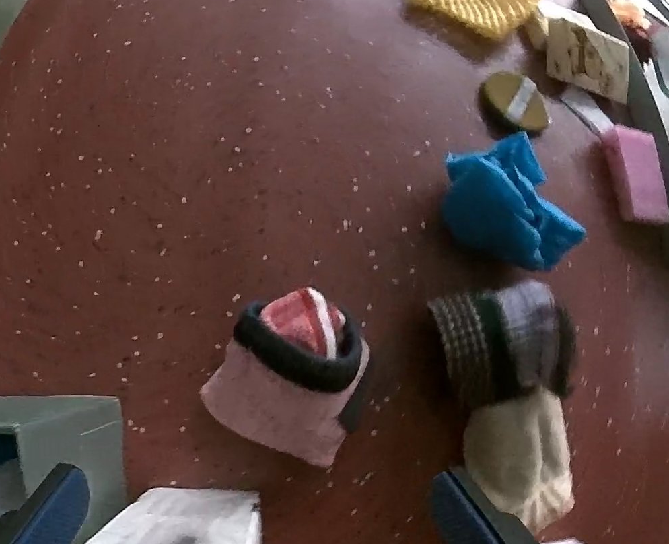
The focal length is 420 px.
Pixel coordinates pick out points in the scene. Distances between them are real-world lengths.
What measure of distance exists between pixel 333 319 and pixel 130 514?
12.2cm

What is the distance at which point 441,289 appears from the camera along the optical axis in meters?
0.22

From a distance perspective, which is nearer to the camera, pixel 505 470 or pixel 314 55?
pixel 505 470

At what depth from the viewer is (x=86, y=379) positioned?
0.18m

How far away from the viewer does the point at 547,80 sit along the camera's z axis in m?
0.27

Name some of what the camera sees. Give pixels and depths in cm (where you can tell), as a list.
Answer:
- dark striped sock roll [498,339]: 16.8 cm
- round red table [154,192]: 20.7 cm
- round olive puck [514,101]: 24.1 cm
- crumpled blue cloth [504,202]: 17.8 cm
- patterned box [585,54]
- cream sock [524,461]: 16.8 cm

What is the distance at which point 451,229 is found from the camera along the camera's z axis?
20.8 cm

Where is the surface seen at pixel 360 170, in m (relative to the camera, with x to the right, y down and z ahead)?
(0.015, -0.056, 0.225)

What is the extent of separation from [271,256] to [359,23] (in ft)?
0.59

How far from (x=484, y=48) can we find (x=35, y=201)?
0.32 m

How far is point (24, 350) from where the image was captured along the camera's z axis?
18.0 cm

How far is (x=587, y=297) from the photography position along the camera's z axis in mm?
231

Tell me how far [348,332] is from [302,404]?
3.6 centimetres

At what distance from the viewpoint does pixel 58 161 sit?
0.670 ft

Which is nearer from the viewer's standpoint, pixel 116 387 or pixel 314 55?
pixel 116 387

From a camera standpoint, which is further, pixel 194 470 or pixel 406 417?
pixel 406 417

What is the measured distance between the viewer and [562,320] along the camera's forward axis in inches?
6.18

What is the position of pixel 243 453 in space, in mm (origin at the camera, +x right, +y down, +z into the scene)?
(-43, 89, 186)
